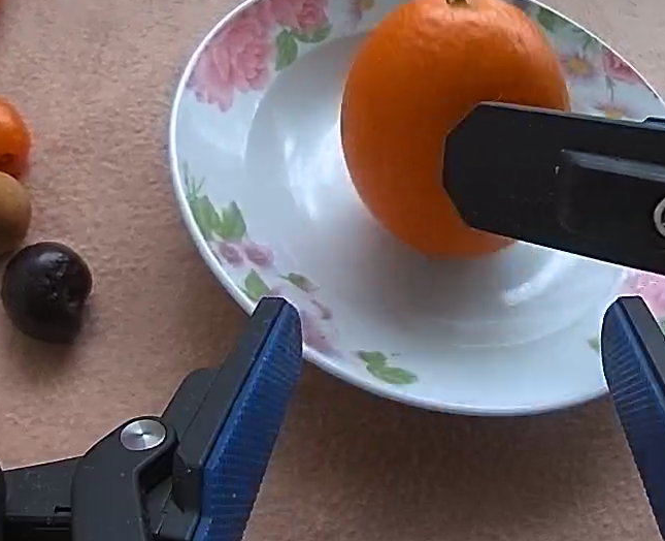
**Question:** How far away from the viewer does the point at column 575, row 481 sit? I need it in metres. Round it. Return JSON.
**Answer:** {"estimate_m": 0.16}

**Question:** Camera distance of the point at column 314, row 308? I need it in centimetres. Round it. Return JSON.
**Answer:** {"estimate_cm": 16}

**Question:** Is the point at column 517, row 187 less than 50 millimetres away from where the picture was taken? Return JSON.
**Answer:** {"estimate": false}

